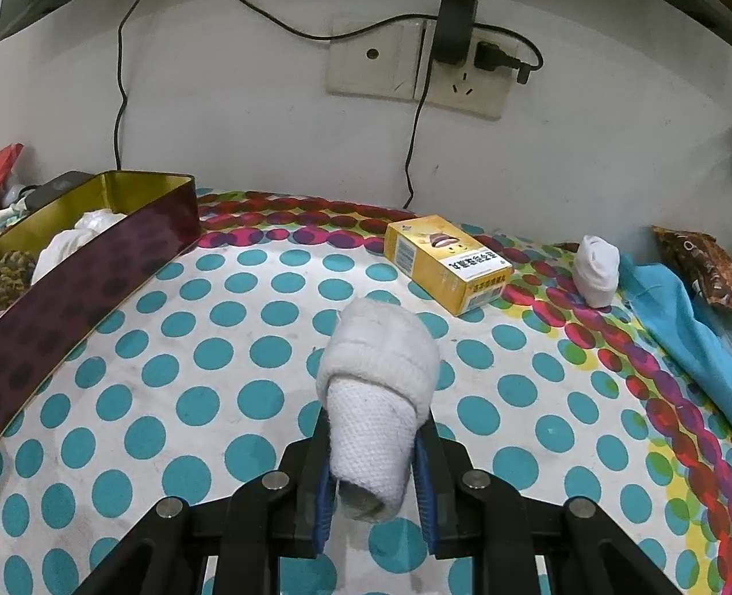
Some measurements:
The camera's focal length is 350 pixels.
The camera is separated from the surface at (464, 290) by 8.6 inches.
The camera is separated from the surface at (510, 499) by 2.7 inches.
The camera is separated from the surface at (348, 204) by 14.4 inches.
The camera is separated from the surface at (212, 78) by 12.2 inches.
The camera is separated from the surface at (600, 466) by 5.6 inches.
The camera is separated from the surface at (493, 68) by 10.0 inches.
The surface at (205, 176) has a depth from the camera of 15.1 inches.
